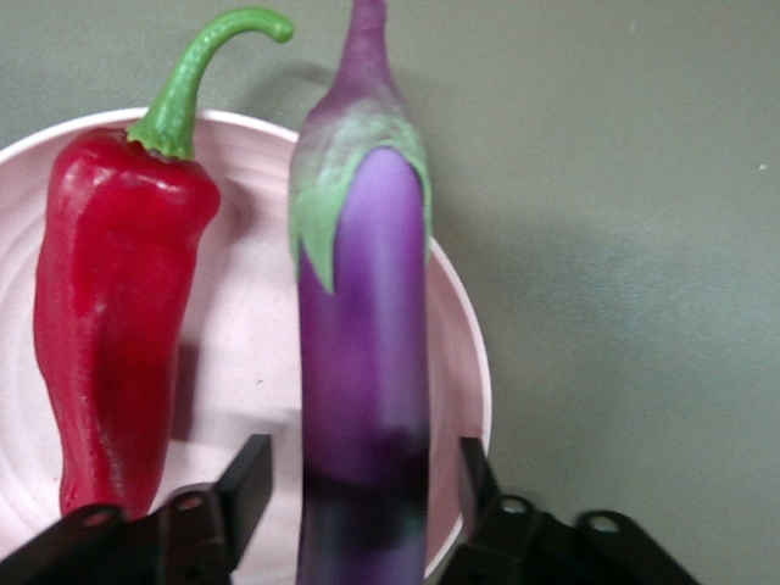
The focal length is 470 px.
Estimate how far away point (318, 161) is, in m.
0.107
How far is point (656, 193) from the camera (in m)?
0.178
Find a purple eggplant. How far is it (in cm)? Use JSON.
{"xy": [365, 366], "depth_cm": 11.2}
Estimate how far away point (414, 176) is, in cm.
10.8
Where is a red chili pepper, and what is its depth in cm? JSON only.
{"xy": [116, 329], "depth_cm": 13.3}
